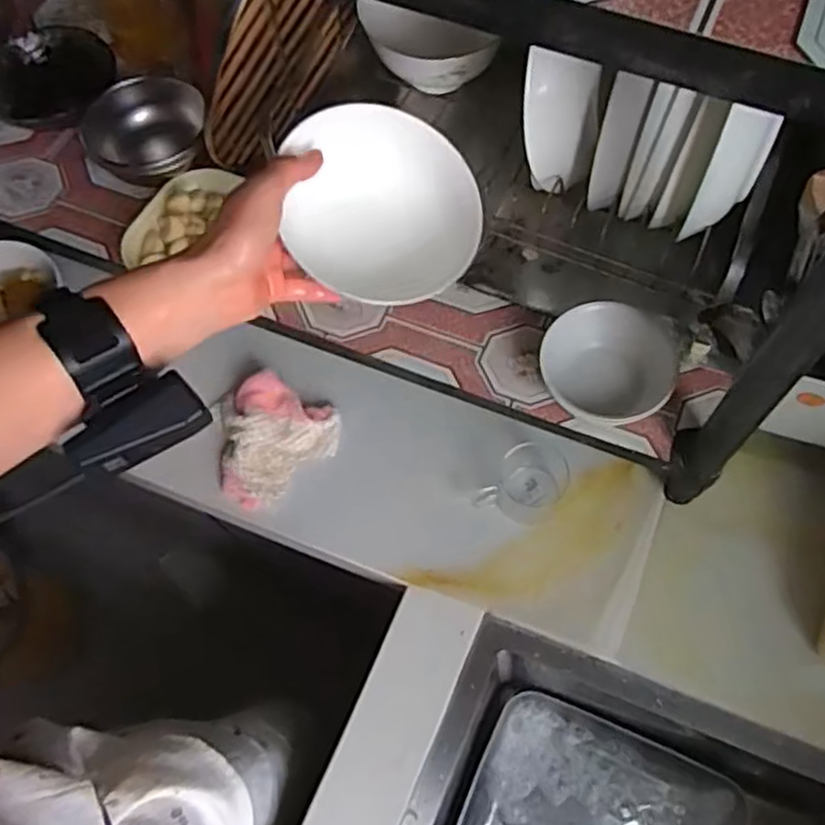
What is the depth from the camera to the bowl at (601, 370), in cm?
61.4
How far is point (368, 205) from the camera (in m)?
0.50
